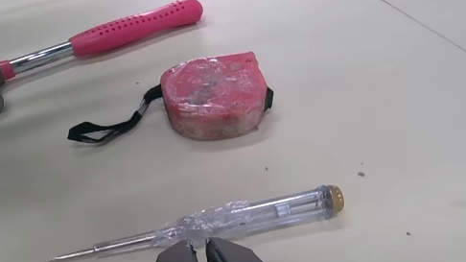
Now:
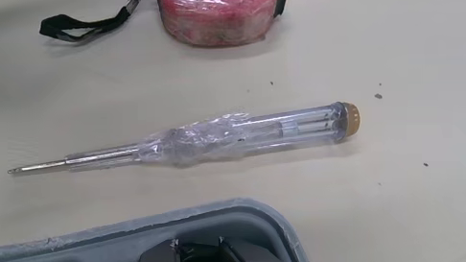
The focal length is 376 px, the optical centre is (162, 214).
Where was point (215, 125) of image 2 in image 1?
[219, 212]
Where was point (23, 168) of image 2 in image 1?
[58, 257]
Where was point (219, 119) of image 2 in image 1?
[222, 207]
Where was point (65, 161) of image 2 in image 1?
[94, 249]
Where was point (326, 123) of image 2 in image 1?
[316, 203]
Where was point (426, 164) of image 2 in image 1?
[408, 233]
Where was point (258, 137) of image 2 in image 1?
[257, 219]
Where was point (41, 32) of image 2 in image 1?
[69, 137]
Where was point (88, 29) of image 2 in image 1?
[107, 131]
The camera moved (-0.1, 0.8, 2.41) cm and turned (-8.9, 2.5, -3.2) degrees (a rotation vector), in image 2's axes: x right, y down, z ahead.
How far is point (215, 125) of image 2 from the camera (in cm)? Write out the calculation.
Same point in image 1: (219, 212)
Lens distortion: small
Without the rotation = (219, 212) rotated by (8.9, -2.5, 3.2) degrees = (205, 156)
Parallax in y = 156 - 125 = 31 px
Pixels from centre = 156 - 214 = -58 px
Depth = (focal length * move down - pixels from centre * move ahead) / parallax = (376 * 0.8 - (-58) * 2.41) / 31 = (300.8 - (-139.78)) / 31 = 440.58 / 31 = 14.2 cm
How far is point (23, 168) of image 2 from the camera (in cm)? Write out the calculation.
Same point in image 1: (58, 257)
Lens distortion: small
Without the rotation = (58, 257) rotated by (8.9, -2.5, 3.2) degrees = (40, 192)
Parallax in y = 192 - 168 = 24 px
Pixels from centre = 192 - 214 = -22 px
Depth = (focal length * move down - pixels from centre * move ahead) / parallax = (376 * 0.8 - (-22) * 2.41) / 24 = (300.8 - (-53.02)) / 24 = 353.82 / 24 = 14.7 cm
